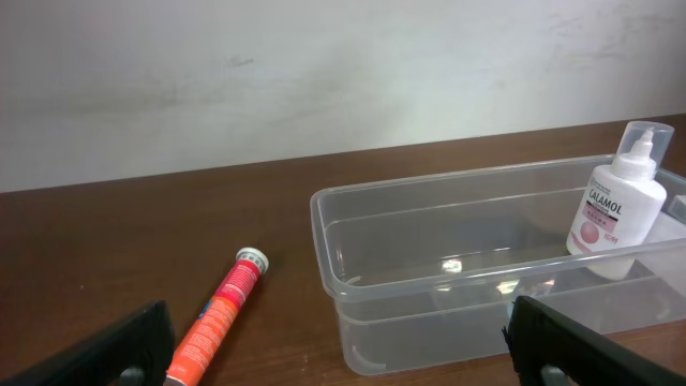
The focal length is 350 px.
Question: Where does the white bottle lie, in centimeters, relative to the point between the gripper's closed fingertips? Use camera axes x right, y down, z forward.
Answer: (24.4, -2.9, 20.5)

